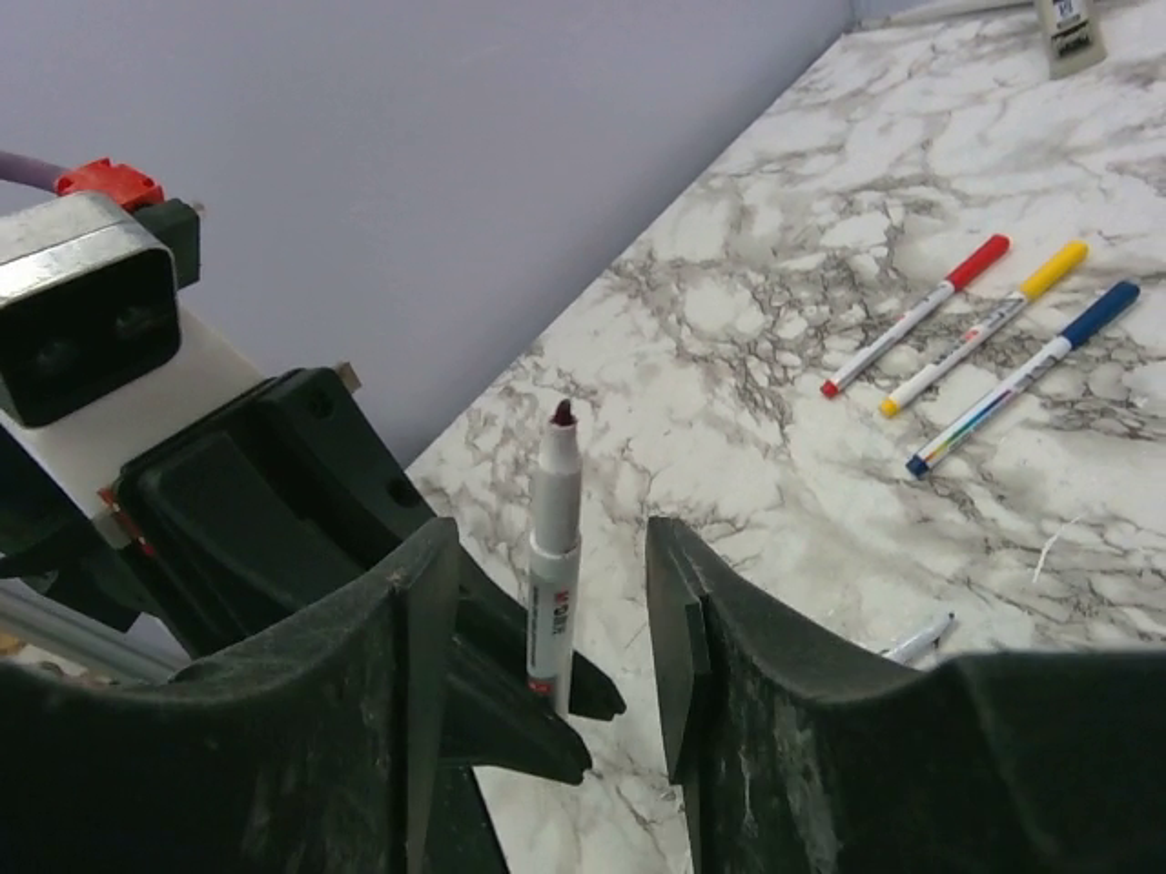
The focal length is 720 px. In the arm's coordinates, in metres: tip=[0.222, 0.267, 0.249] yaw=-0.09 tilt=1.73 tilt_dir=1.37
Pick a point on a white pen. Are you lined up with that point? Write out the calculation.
White pen: pixel (556, 492)
Spot straight below the gripper: (916, 868)
Offset right in the picture ≈ 0.014 m (measured in the arm's xy plane; from this camera angle, the point appears left of the landing spot)
Offset up in the picture ≈ -0.012 m (measured in the arm's xy plane; from this camera angle, the point appears above the landing spot)
Picture right, in the arm's axes = (cos(yaw), sin(yaw)) = (cos(-0.09), sin(-0.09)) = (0.996, -0.090)
Picture up, in the arm's axes = (-sin(yaw), cos(yaw)) = (0.090, 0.996)
Move = offset right · picture right + offset up · picture up = 0.014 · (0.996, -0.090) + (-0.012) · (0.090, 0.996) = (0.013, -0.013) m
Target = tip + move = (0.222, 0.267) + (0.013, -0.013) = (0.235, 0.254) m
Length of the move = √(0.013² + (-0.013)²) = 0.018 m
Lined up (within 0.02 m)? 0.018 < 0.02, so yes
